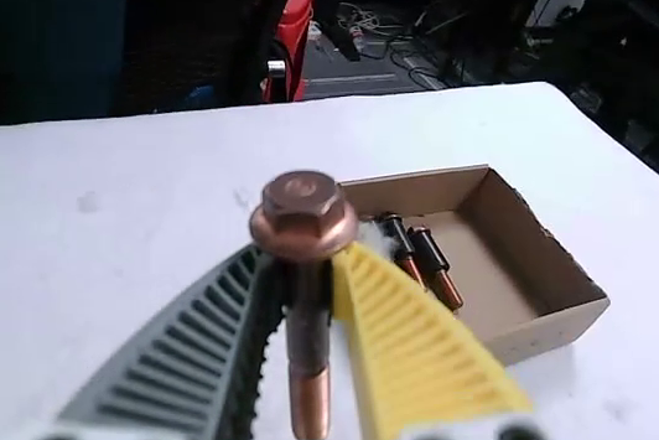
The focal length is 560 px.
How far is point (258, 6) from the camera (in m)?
0.692
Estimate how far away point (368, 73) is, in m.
2.076
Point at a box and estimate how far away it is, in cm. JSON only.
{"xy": [530, 300], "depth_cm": 43.8}
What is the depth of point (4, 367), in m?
0.314
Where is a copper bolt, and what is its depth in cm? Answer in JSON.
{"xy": [305, 222], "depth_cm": 10.8}
